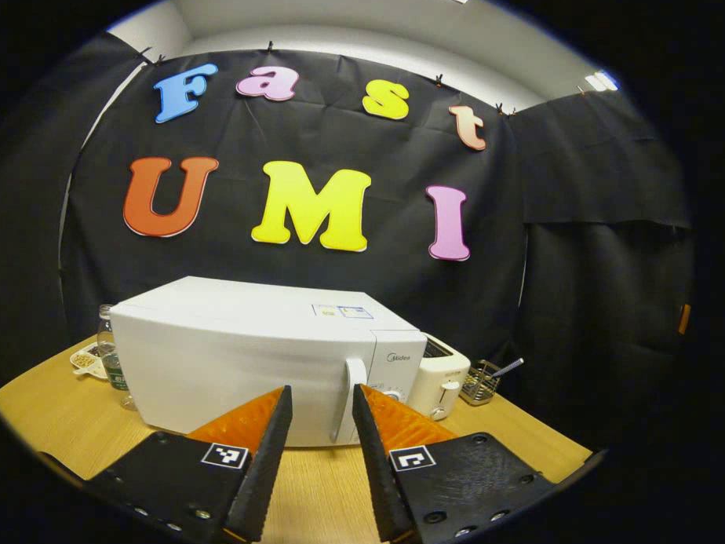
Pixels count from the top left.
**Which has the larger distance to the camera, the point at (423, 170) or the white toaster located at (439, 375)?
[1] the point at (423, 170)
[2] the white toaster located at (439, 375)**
[1] the point at (423, 170)

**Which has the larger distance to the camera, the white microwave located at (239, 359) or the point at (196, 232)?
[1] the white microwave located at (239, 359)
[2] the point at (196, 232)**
[2] the point at (196, 232)

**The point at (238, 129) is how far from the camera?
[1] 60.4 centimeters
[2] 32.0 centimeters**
[1] 60.4 centimeters

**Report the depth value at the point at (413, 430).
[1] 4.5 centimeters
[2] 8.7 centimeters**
[2] 8.7 centimeters

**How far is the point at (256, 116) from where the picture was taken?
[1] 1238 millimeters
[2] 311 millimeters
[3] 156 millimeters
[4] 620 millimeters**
[4] 620 millimeters

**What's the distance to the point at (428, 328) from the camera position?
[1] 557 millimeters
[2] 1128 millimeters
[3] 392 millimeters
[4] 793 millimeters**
[4] 793 millimeters

